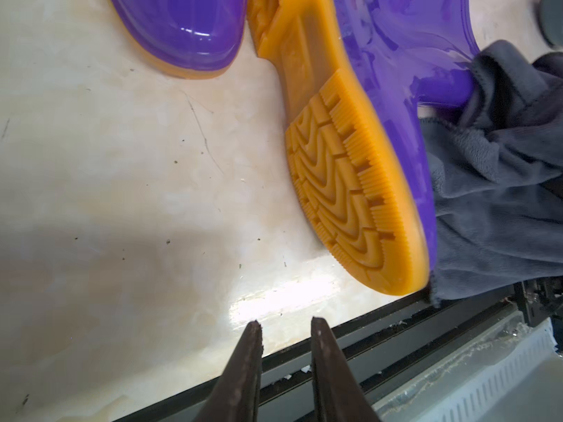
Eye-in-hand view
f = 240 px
<question>Please tell me the depth of the spot at pixel column 207, row 86 as seen from the camera. A rough figure will do. Spell it out.</question>
<answer>sixteen centimetres</answer>
<question>How much is the distance from the spot at pixel column 235, row 130 to the spot at pixel column 160, row 385? A rough figure will do. Spell it out.</question>
<answer>sixteen centimetres</answer>
<question>In this photo, does the spot at pixel column 287, row 328 lie less than 10 centimetres from the point the shot was taken from? (yes/no)</question>
<answer>no</answer>
<question>Which of the spot at pixel column 288, row 305 and the spot at pixel column 447, row 349 is at the greater distance from the camera?</question>
<answer>the spot at pixel column 447, row 349</answer>
<question>Distance of the spot at pixel column 235, row 130 from camera < 26 centimetres? (yes/no)</question>
<answer>yes</answer>
